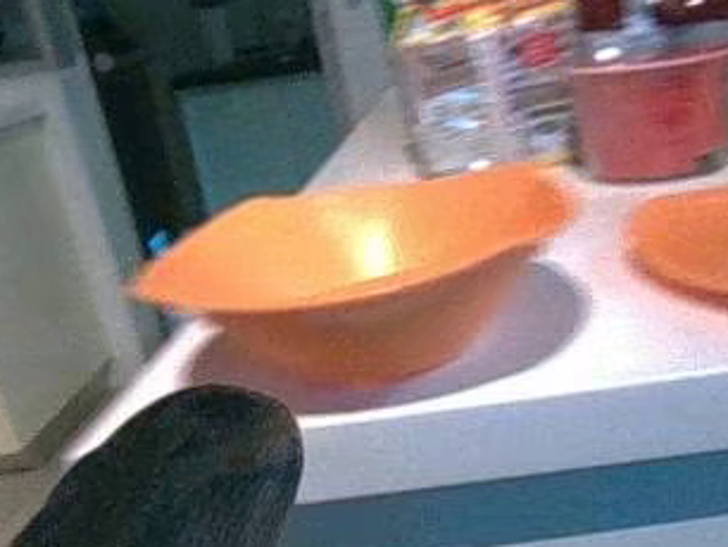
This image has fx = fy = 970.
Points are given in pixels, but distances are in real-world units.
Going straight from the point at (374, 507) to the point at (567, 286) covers 0.15 m.
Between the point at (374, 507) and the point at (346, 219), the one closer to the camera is the point at (374, 507).
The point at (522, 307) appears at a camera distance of 0.43 m.
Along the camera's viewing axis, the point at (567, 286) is 0.45 m out.
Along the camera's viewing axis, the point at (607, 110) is 0.61 m out.
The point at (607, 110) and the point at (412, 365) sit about 0.31 m from each other.
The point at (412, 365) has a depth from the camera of 0.38 m.
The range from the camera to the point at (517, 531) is 0.36 m.
